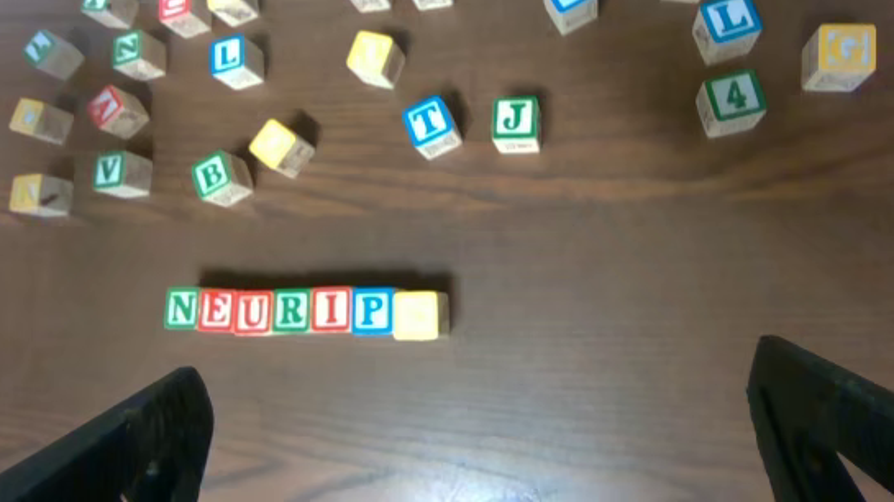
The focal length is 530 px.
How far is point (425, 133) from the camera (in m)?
0.372
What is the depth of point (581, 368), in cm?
34.4
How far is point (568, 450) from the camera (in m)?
0.335
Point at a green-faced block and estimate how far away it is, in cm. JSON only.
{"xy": [291, 297], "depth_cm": 37.1}
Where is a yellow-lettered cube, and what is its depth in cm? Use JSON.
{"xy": [422, 305], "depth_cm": 34.7}
